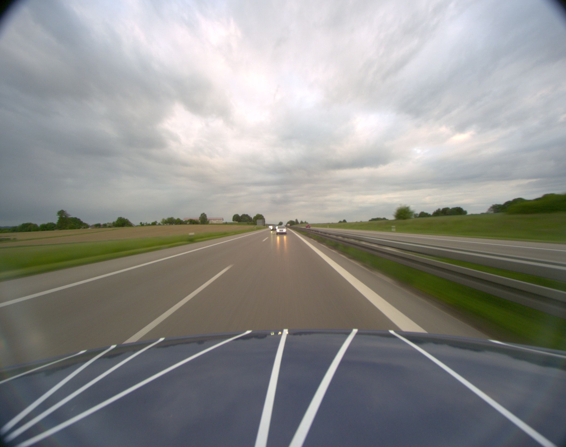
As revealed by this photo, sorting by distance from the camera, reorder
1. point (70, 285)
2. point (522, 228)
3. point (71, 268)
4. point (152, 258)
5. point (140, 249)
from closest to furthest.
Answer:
point (70, 285) < point (71, 268) < point (152, 258) < point (140, 249) < point (522, 228)

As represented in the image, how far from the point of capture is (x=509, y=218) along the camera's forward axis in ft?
79.3

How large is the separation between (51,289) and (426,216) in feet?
177

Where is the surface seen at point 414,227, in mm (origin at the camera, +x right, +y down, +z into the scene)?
(22934, 682, 35355)

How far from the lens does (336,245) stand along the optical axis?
44.5 feet

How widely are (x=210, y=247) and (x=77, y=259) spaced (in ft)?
24.2

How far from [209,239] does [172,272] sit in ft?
58.3

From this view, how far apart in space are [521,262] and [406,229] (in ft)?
98.9

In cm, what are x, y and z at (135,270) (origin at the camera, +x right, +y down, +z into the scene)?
(-598, 190, 843)

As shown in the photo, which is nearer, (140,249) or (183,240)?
(140,249)

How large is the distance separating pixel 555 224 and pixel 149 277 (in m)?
32.0

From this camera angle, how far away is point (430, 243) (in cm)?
1710

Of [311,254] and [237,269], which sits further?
[311,254]

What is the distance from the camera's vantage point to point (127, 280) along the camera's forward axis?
671cm

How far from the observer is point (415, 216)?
50.5 metres

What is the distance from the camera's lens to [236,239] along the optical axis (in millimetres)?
25422

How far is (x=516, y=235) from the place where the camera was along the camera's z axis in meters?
18.1

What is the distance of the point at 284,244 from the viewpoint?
55.2 feet

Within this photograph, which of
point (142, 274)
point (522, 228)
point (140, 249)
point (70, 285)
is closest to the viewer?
point (70, 285)

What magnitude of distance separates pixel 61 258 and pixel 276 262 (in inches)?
437

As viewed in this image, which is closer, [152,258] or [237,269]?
[237,269]

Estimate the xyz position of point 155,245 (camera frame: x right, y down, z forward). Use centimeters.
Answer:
(-1080, 184, 1762)

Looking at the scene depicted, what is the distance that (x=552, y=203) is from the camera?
23.3m
